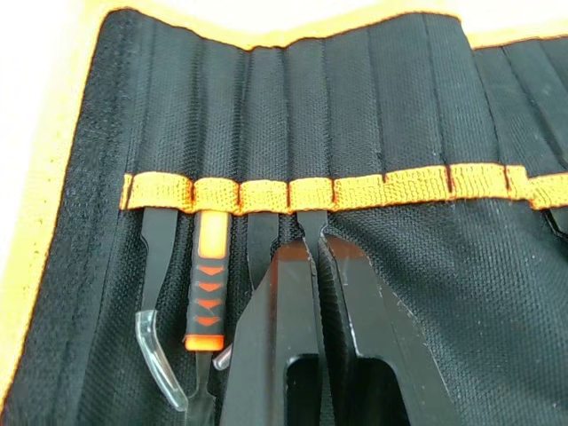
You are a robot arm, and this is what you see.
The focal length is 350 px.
Operator: Tell me the distance from the viewpoint to pixel x=411, y=342. Spell it out.
Robot: six centimetres
Operator: Work out how much farther pixel x=267, y=16 lies from the camera than pixel x=468, y=171 does. Spell it out.
Robot: three centimetres
Operator: Tell me the distance from the viewpoint to pixel x=506, y=376. Spell it out.
Robot: nine centimetres
Operator: How far is pixel x=198, y=198 from where the picture was taken? Spell it out.
Robot: ten centimetres
Operator: From the camera, how far is pixel x=412, y=276? Spell it out.
Robot: ten centimetres
Operator: I need the actual distance from pixel x=267, y=16 to pixel x=412, y=276, not the on-screen one. Spell it out.
Robot: eleven centimetres
Operator: what's the real distance pixel x=468, y=171 to pixel x=506, y=376
Spell it out.
Robot: five centimetres
